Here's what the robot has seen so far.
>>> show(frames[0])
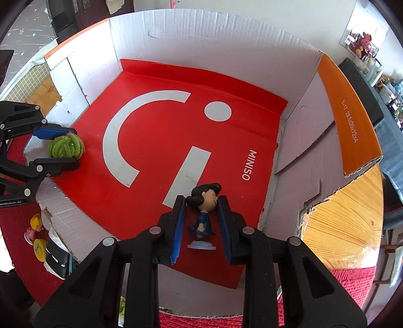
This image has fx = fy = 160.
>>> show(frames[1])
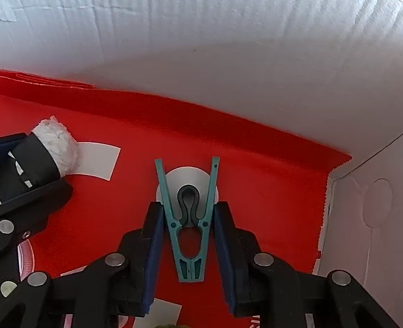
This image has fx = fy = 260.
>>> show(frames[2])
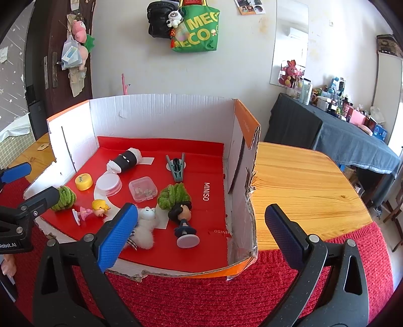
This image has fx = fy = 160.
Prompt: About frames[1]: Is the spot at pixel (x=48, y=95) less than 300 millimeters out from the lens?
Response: Yes

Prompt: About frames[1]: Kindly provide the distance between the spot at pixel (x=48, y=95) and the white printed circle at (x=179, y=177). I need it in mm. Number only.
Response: 93

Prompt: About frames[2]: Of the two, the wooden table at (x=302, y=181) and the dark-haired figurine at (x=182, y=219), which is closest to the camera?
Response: dark-haired figurine

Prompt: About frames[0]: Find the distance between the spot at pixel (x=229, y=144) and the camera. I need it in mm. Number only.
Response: 158

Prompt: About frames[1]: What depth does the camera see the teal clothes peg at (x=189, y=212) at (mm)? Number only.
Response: 123

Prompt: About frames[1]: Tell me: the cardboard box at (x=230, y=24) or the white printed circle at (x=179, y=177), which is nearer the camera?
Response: cardboard box

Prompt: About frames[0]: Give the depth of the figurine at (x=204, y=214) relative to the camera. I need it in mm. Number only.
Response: 109

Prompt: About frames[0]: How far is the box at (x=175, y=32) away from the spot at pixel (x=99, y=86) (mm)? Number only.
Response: 139

